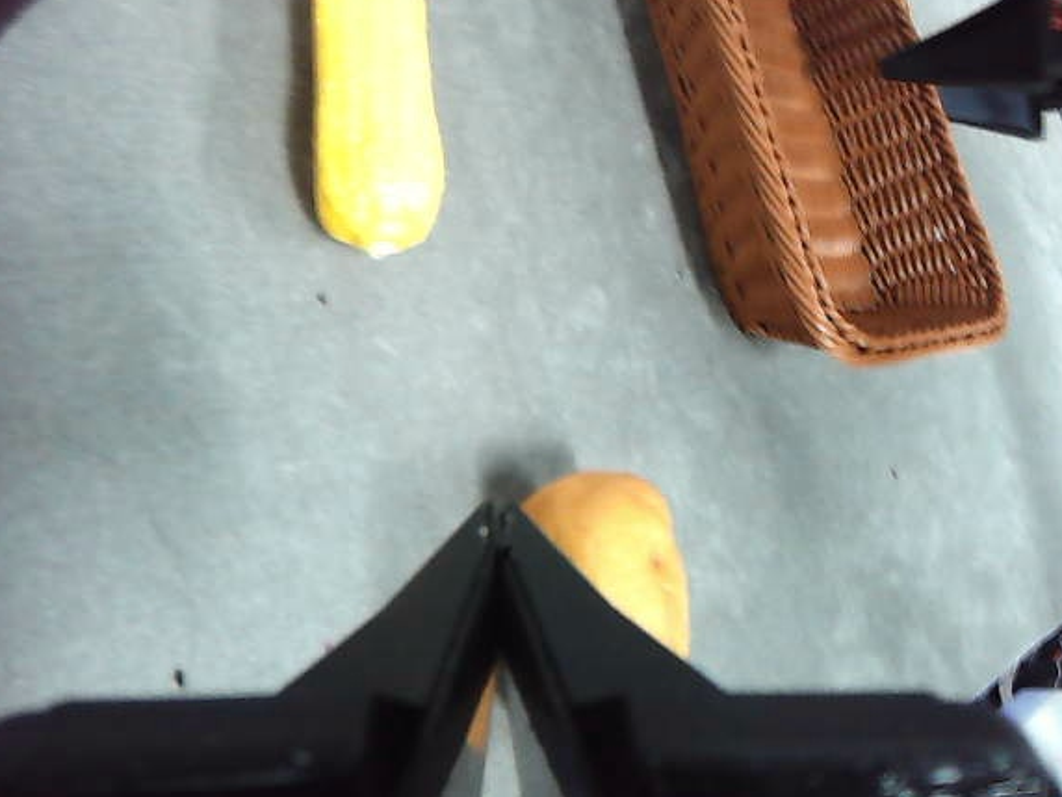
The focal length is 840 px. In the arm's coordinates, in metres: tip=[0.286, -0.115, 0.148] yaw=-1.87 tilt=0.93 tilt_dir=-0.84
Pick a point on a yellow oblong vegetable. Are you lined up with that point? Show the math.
Yellow oblong vegetable: at (377, 138)
Where the gripper would land if it went straight down: (218, 616)
Error right in the picture ≈ 0.018 m
Error up in the picture ≈ 0.143 m
Picture right, in the arm's axes = (cos(yaw), sin(yaw)) = (cos(-1.87), sin(-1.87)) = (-0.295, -0.956)
Picture up, in the arm's axes = (-sin(yaw), cos(yaw)) = (0.956, -0.295)
Move = error right × picture right + error up × picture up = 0.018 × (-0.295, -0.956) + 0.143 × (0.956, -0.295) = (0.131, -0.059) m
Target = tip + move = (0.286, -0.115) + (0.131, -0.059) = (0.417, -0.174) m
Length of the move = √(0.131² + (-0.059)²) = 0.144 m
Lined up (within 0.02 m)? 0.144 ≥ 0.02, so no
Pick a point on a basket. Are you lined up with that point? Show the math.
Basket: at (847, 238)
Where the gripper would land if it went straight down: (218, 616)
Error right in the picture ≈ 0.331 m
Error up in the picture ≈ 0.228 m
Picture right, in the arm's axes = (cos(yaw), sin(yaw)) = (cos(-1.87), sin(-1.87)) = (-0.295, -0.956)
Picture up, in the arm's axes = (-sin(yaw), cos(yaw)) = (0.956, -0.295)
Move = error right × picture right + error up × picture up = 0.331 × (-0.295, -0.956) + 0.228 × (0.956, -0.295) = (0.120, -0.384) m
Target = tip + move = (0.286, -0.115) + (0.120, -0.384) = (0.406, -0.499) m
Length of the move = √(0.120² + (-0.384)²) = 0.402 m
Lined up (within 0.02 m)? 0.402 ≥ 0.02, so no
